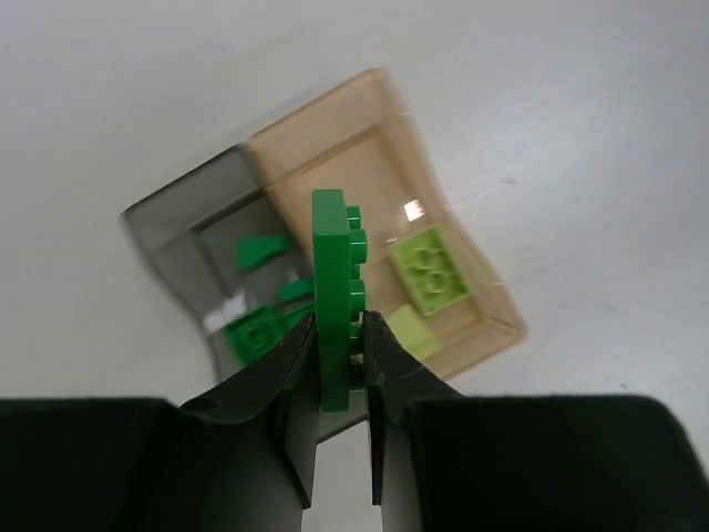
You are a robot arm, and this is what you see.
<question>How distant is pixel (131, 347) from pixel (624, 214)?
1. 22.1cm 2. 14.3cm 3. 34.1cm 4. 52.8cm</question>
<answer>3</answer>
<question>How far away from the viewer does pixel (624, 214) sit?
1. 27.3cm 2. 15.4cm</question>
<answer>1</answer>
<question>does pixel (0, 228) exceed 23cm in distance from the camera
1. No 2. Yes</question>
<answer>2</answer>
